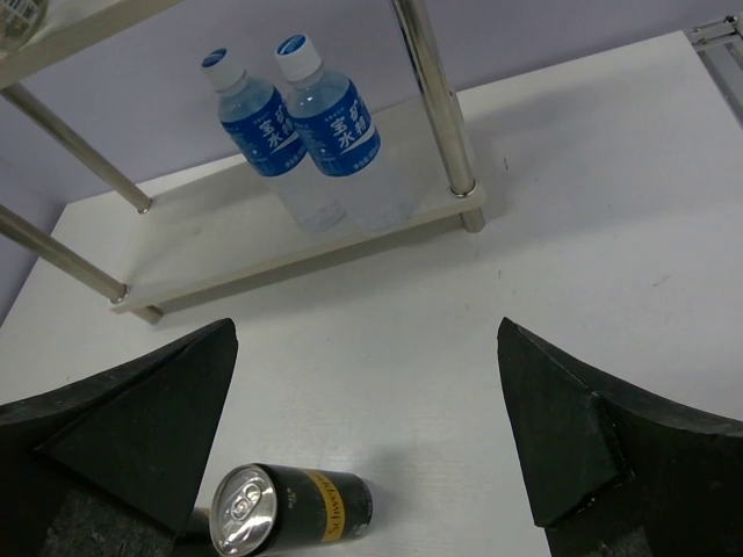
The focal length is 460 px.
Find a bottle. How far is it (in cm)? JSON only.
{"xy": [253, 118], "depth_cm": 40.2}
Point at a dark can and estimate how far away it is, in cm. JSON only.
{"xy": [272, 510], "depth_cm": 28.8}
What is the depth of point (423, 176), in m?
0.513
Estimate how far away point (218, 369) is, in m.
0.135
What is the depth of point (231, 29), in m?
0.613
